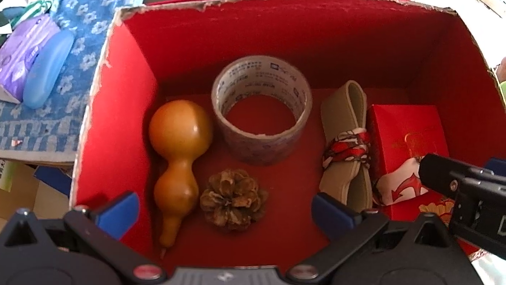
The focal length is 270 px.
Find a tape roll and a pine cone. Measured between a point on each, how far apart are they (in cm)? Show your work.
Tape roll: at (252, 75), depth ≈ 24.7 cm
Pine cone: at (232, 200), depth ≈ 19.4 cm
Gap in the image plane ≈ 10.5 cm
Depth gap = 24.7 - 19.4 = 5.3 cm
Straight-line distance = sqrt(gap in the image plane^2 + depth gap^2) = sqrt(10.5^2 + 5.3^2) = 11.8 cm
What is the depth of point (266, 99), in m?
0.274
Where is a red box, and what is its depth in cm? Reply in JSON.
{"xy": [407, 52], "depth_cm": 20.9}
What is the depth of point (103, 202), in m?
0.144
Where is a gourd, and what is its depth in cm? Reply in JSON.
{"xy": [180, 132], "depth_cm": 21.0}
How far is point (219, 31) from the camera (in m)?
0.200
